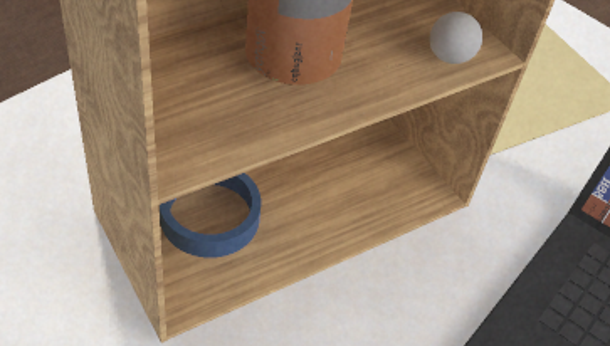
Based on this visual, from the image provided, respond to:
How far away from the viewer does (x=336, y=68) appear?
1.947ft

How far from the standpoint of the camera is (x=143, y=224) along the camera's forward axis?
0.546m

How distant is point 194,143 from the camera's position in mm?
540

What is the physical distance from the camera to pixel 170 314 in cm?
65.6

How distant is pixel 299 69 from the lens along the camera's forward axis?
0.569 meters

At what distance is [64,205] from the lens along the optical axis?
2.381 feet

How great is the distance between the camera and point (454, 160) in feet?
2.493

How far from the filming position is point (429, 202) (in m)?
0.767

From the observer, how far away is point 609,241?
2.467ft

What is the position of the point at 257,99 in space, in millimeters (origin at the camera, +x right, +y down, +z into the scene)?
(-35, -54, 574)

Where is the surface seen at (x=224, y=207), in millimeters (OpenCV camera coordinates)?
(-77, 32, 736)
